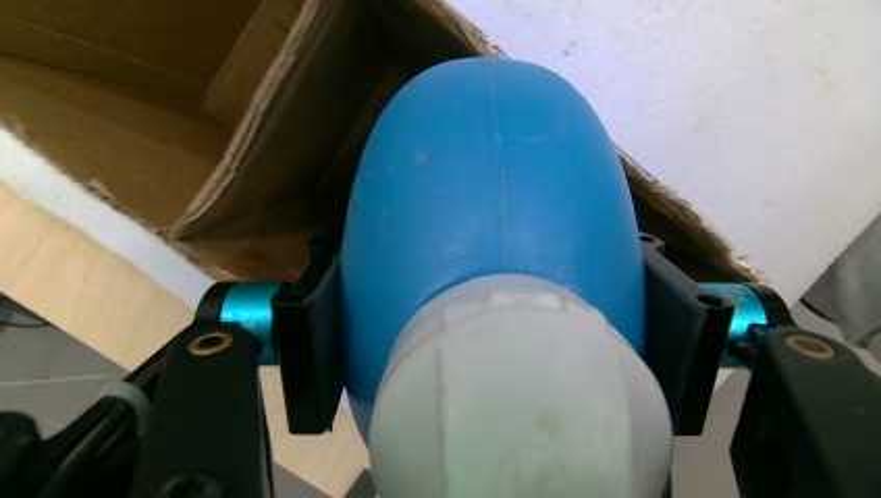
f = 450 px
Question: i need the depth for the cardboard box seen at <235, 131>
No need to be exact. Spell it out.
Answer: Twenty-nine centimetres.

